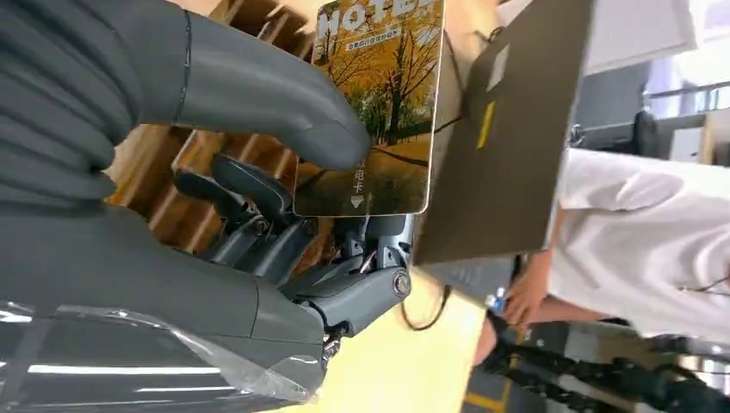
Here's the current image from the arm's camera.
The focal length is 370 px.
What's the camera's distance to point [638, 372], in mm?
Close to 1398 mm.
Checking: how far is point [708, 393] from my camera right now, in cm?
Maybe 125.2 cm.
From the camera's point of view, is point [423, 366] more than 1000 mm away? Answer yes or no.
No
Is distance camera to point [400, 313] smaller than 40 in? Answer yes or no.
Yes
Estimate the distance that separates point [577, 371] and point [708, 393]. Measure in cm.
It comes to 42.4 cm.
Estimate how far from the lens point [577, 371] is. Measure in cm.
Estimated at 158.5 cm.
